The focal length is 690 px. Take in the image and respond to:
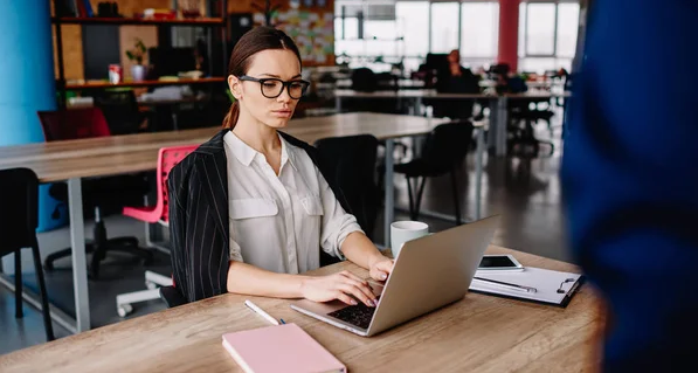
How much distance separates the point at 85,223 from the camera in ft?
19.1

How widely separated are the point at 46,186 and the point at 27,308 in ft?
5.24

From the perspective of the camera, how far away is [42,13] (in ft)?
17.2

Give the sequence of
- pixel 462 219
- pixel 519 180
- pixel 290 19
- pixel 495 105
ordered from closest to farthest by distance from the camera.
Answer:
1. pixel 462 219
2. pixel 519 180
3. pixel 495 105
4. pixel 290 19

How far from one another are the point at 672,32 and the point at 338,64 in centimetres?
1212

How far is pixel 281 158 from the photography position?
6.93 feet

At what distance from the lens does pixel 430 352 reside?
53.4 inches

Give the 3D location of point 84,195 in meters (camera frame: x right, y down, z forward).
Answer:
(-1.63, 0.06, 4.27)

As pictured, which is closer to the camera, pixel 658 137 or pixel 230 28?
pixel 658 137

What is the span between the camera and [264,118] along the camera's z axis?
78.9 inches

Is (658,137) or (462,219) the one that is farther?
(462,219)

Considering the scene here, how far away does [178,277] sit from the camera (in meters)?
1.99

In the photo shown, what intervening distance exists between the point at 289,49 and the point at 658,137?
167 centimetres

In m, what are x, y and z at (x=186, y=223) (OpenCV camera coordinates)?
(-0.44, 0.10, 1.87)

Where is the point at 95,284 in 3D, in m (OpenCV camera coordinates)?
(-1.58, 0.61, 4.31)

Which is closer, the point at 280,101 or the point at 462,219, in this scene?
the point at 280,101

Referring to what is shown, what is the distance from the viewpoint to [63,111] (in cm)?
480

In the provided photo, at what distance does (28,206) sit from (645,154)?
315 centimetres

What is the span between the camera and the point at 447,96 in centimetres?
938

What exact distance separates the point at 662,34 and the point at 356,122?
5201 millimetres

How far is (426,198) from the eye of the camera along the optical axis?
269 inches

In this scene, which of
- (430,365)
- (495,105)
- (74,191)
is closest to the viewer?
(430,365)

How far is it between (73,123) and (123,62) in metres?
6.20
